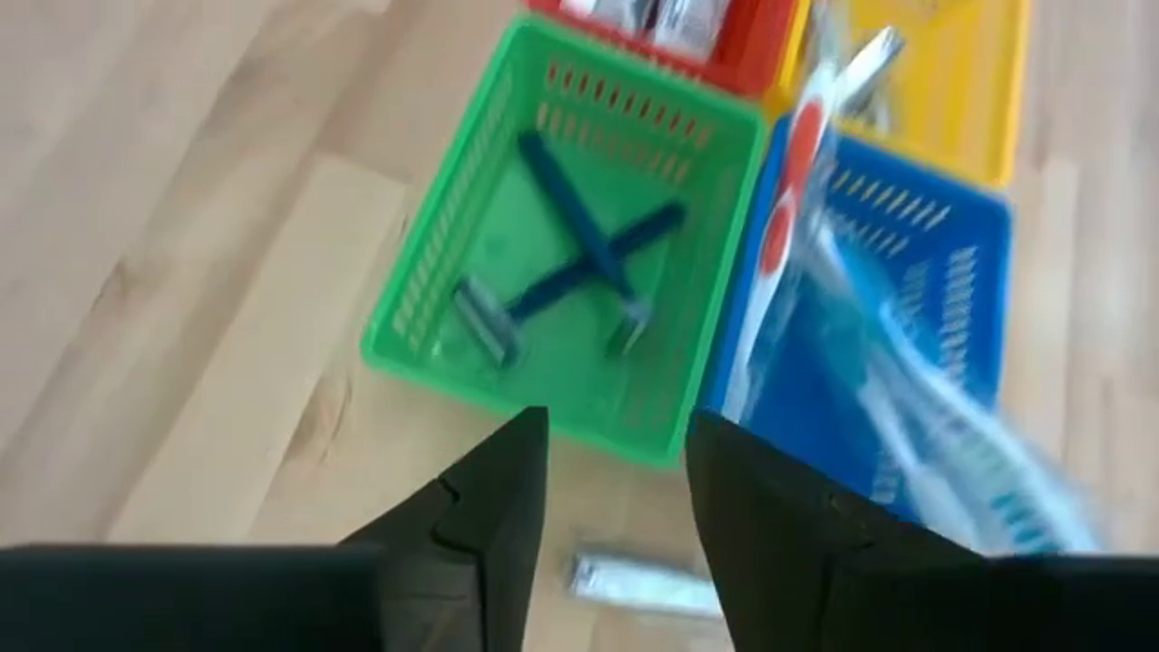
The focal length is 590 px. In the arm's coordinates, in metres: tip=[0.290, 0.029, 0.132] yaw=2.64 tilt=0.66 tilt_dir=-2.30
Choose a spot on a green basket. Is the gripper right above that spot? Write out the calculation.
Green basket: pixel (654, 142)
Spot straight below the gripper: (540, 469)
Offset right in the image ≈ 0.046 m
Offset up in the image ≈ 0.143 m
Image right, in the arm's axes = (cos(yaw), sin(yaw)) = (cos(2.64), sin(2.64)) = (-0.877, 0.481)
Image up, in the arm's axes = (-sin(yaw), cos(yaw)) = (-0.481, -0.877)
Move = offset right × image right + offset up × image up = 0.046 × (-0.877, 0.481) + 0.143 × (-0.481, -0.877) = (-0.109, -0.103) m
Target = tip + move = (0.290, 0.029) + (-0.109, -0.103) = (0.181, -0.074) m
Distance to move = √((-0.109)² + (-0.103)²) = 0.150 m
Lined up (within 0.02 m)? 0.150 ≥ 0.02, so no
